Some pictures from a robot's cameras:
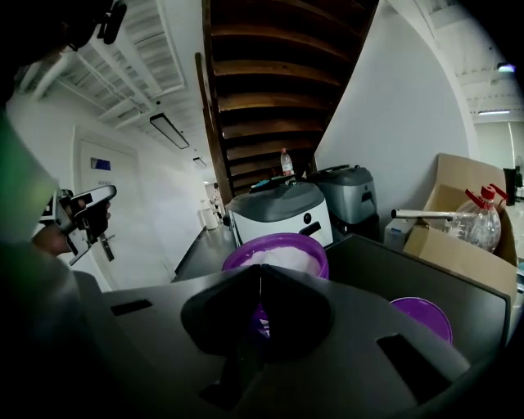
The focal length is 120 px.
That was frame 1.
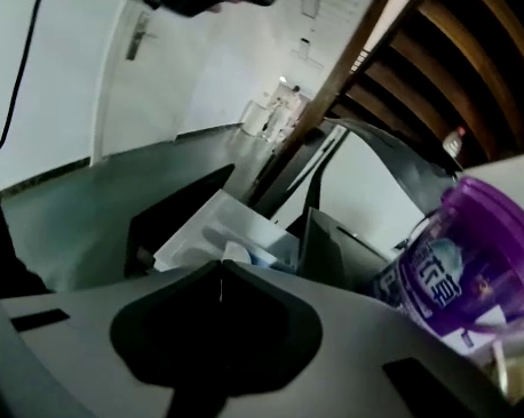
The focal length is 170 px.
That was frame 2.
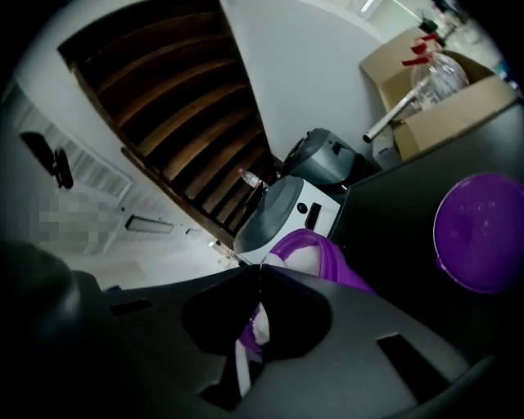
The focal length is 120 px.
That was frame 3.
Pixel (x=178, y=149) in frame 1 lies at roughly 277.4 cm from the camera.
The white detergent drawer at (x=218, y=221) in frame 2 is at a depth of 24.0 cm.
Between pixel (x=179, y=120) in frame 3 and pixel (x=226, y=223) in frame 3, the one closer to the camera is pixel (x=179, y=120) in frame 3.
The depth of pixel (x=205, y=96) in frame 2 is 183.9 cm.
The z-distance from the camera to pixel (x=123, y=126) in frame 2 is 100.2 cm.
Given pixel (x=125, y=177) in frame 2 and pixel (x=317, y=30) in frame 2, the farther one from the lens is pixel (x=317, y=30) in frame 2.
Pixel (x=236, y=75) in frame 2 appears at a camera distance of 217.4 cm.
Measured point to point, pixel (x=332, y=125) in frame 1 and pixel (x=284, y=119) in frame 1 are 57.8 cm apart.
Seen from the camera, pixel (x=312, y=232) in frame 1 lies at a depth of 57.0 cm.
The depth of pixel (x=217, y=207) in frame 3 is 142.5 cm.
